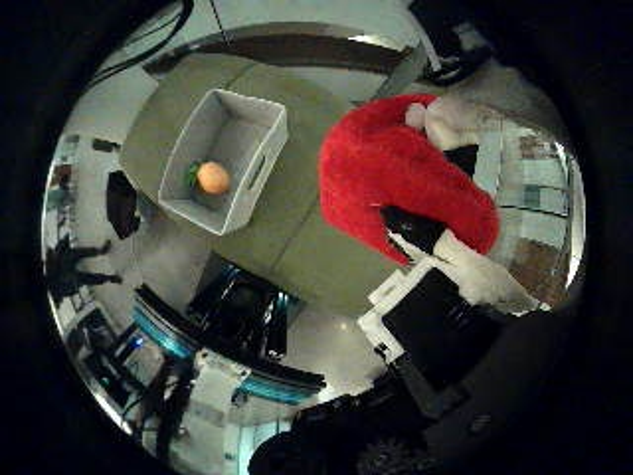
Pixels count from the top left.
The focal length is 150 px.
Find the depth of the surface at 216,329. Answer: Around 0.527 metres
I need to know which is nearer the camera, the surface at 210,232 or the surface at 192,163. Answer: The surface at 192,163
I'm trying to tell which is farther from the camera, the surface at 285,139 or the surface at 275,274. Answer: The surface at 275,274
